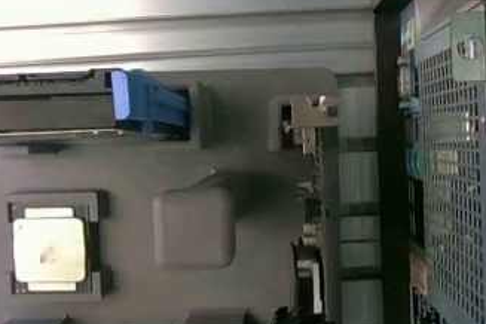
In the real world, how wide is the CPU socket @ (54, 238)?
4.9 centimeters
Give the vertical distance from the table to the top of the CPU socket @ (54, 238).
1.6 centimeters
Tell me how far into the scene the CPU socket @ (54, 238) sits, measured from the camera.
34.6 centimeters
